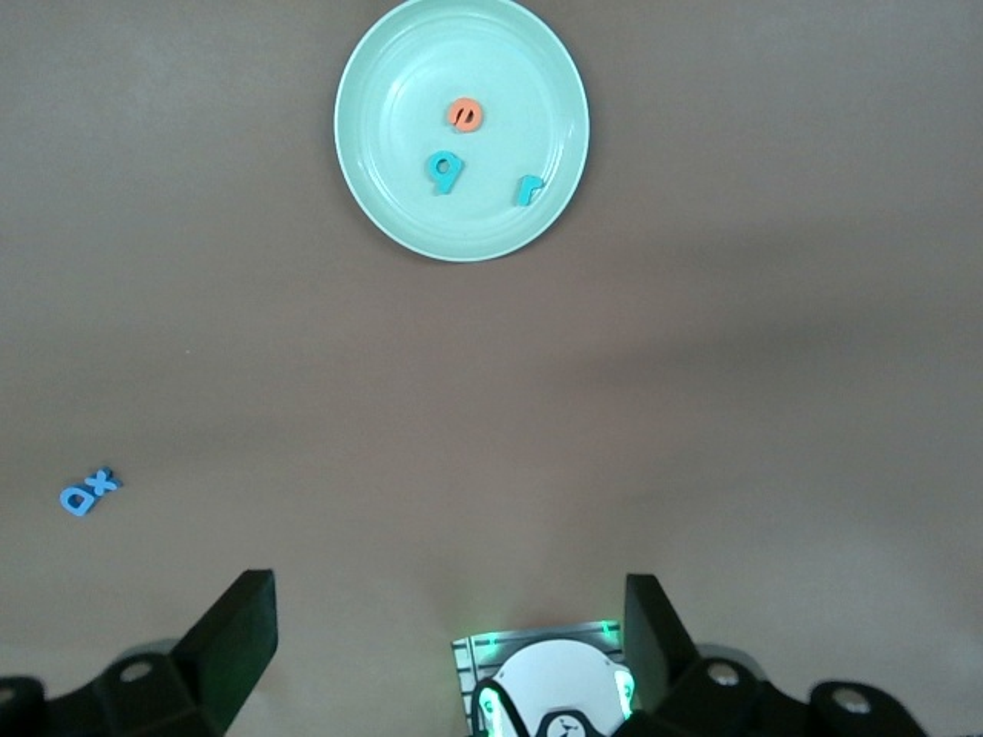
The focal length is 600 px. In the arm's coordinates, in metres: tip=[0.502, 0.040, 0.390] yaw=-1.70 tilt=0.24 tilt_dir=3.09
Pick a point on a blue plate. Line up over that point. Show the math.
Blue plate: at (435, 52)
Going straight down, the gripper lands at: (468, 286)
Error right in the image ≈ -0.020 m
Error up in the image ≈ 0.187 m
Image right, in the arm's axes = (cos(yaw), sin(yaw)) = (cos(-1.70), sin(-1.70)) = (-0.129, -0.992)
Image up, in the arm's axes = (-sin(yaw), cos(yaw)) = (0.992, -0.129)
Move = error right × image right + error up × image up = -0.020 × (-0.129, -0.992) + 0.187 × (0.992, -0.129) = (0.188, -0.004) m
New position = tip + move = (0.502, 0.040) + (0.188, -0.004) = (0.690, 0.036) m
Length of the move = √(0.188² + (-0.004)²) = 0.188 m
Lined up before moving (within 0.02 m)? 0.188 ≥ 0.02, so no
